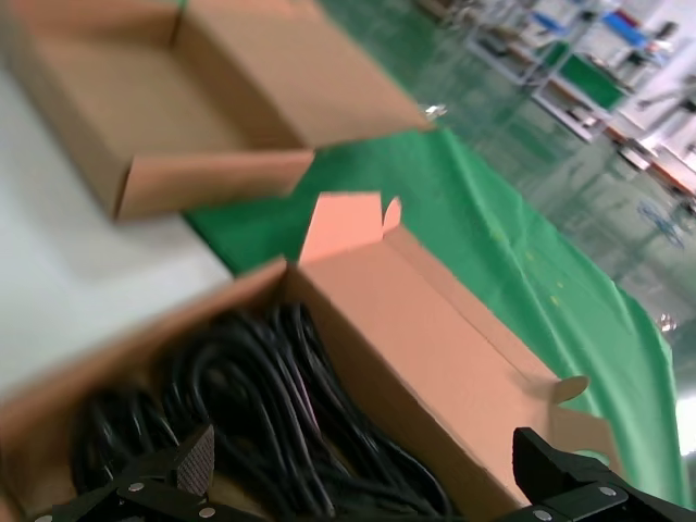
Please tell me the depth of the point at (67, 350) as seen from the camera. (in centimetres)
Approx. 23.3 cm.

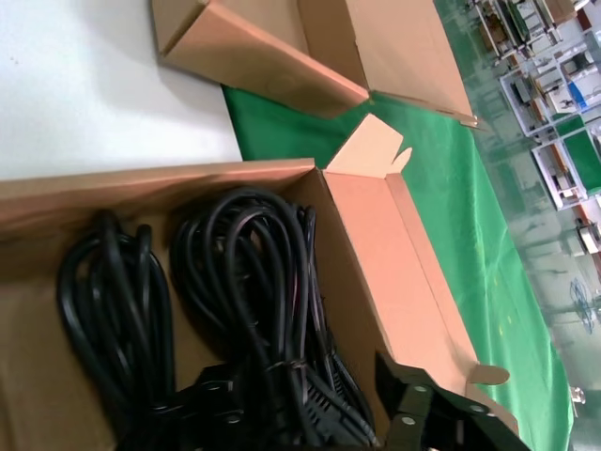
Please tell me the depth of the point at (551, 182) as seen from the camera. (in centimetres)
Approx. 438.6 cm.

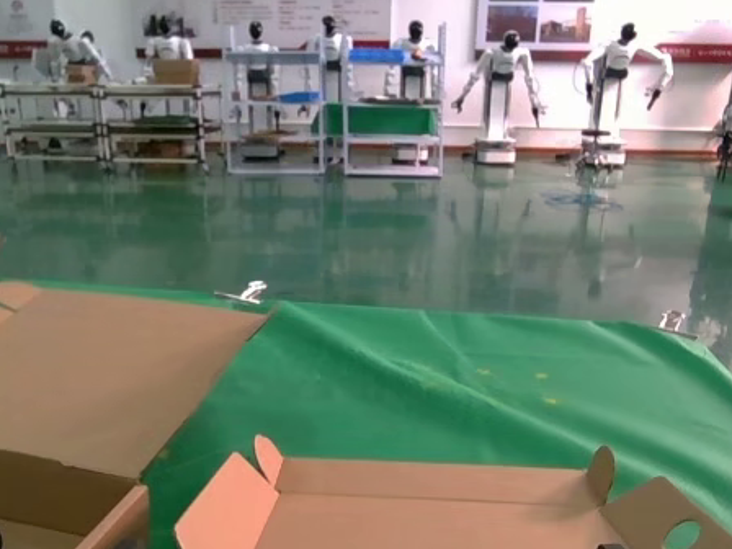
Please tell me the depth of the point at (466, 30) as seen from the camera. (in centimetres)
Approx. 545.3 cm.

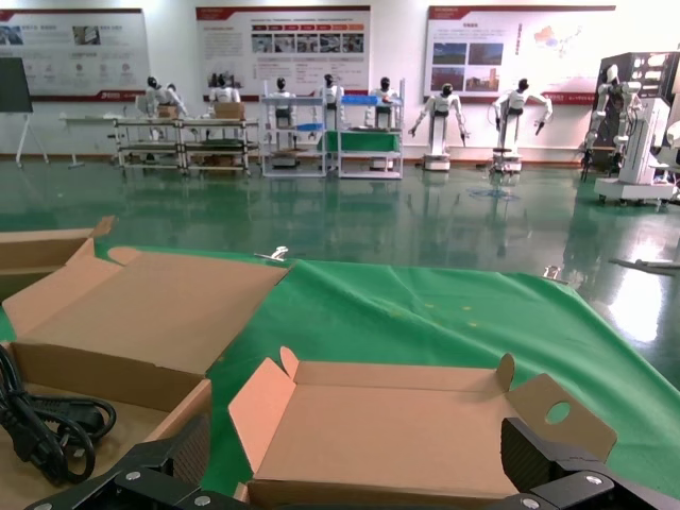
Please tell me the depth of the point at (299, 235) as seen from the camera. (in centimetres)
Approx. 314.5 cm.

